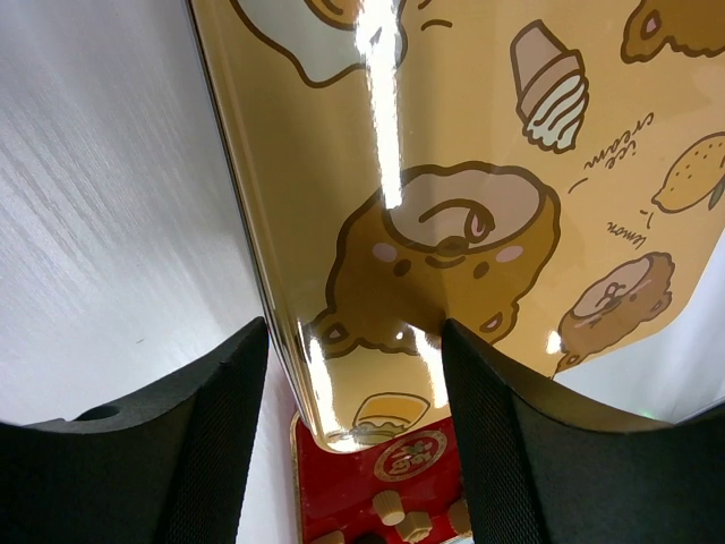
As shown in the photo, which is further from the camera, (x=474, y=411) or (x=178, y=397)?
(x=474, y=411)

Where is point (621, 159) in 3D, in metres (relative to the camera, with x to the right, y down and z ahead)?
(0.080, -0.036, 0.137)

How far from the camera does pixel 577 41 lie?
0.11 m

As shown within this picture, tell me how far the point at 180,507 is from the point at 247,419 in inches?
1.69

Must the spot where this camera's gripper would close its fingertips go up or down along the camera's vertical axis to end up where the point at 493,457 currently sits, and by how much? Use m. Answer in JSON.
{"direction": "down", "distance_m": 0.019}

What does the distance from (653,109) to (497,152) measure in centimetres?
5.2

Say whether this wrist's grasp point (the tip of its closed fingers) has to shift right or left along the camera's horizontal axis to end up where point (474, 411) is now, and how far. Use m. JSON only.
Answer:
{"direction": "right", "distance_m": 0.030}

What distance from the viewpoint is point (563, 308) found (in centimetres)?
16.8

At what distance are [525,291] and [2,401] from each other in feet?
0.68

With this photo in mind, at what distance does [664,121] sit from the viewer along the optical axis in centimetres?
13.4

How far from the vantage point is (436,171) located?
0.388 ft

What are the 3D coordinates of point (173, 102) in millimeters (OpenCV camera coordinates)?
(-60, -54, 139)

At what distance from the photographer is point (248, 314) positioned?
0.20 m

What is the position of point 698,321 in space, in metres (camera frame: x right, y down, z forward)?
(0.273, 0.038, 0.359)

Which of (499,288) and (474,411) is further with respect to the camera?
(499,288)

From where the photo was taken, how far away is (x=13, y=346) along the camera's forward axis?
16.4cm

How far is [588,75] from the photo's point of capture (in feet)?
0.38

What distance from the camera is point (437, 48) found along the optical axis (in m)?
0.10

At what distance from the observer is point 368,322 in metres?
0.14

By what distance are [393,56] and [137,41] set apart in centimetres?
8.0

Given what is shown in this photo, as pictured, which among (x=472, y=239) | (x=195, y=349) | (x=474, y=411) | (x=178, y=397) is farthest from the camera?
(x=195, y=349)

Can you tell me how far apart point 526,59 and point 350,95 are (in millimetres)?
45

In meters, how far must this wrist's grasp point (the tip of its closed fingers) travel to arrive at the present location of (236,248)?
0.06

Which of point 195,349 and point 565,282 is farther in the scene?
point 195,349

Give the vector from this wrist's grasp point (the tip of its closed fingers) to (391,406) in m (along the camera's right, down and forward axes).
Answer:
(0.014, 0.031, 0.017)

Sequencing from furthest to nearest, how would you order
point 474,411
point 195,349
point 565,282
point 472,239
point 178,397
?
point 195,349 → point 565,282 → point 472,239 → point 474,411 → point 178,397

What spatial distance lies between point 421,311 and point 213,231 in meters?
0.08
